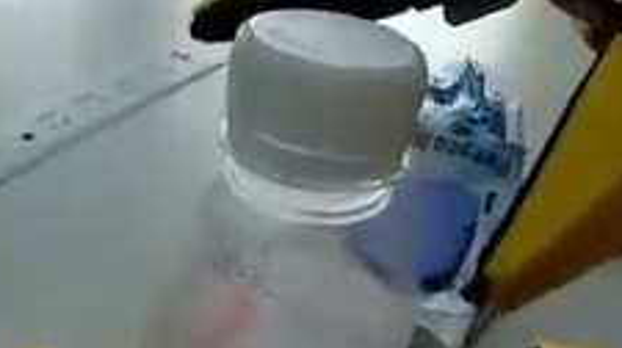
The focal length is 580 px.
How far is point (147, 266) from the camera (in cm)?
28.6
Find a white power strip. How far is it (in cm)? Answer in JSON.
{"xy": [17, 147], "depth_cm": 36.3}
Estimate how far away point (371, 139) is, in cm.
8.9
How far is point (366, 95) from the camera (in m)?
0.085
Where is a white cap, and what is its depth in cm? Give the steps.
Location: (324, 92)
Endpoints: (226, 95), (417, 104)
Apparent size = sqrt((417 - 226)^2 + (104 - 95)^2) = 191 px
Actual size: about 3.0 cm
Distance = focal length * actual size / apparent size = 580 * 3.0 / 191 = 9.1 cm
